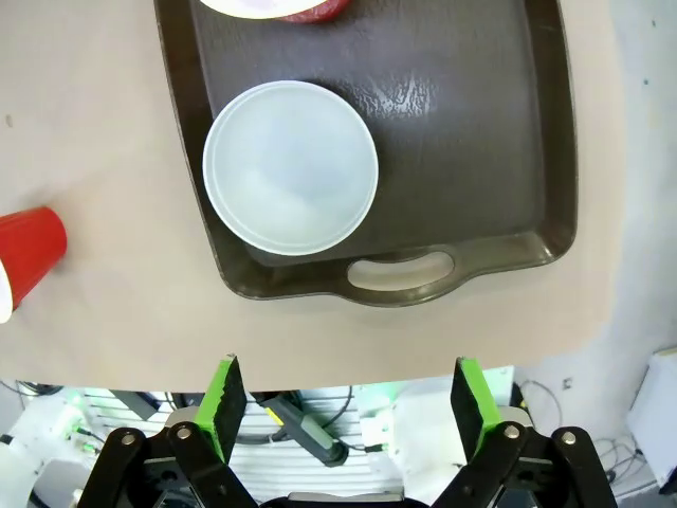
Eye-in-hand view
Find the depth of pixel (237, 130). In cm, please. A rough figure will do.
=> About 25 centimeters
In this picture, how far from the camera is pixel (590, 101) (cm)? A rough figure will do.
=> About 24 centimeters
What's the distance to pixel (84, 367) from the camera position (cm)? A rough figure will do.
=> About 41 centimeters
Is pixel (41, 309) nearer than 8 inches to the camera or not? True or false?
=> False
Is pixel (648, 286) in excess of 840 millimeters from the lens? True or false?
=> True
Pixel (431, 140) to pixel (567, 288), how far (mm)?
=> About 188 millimeters
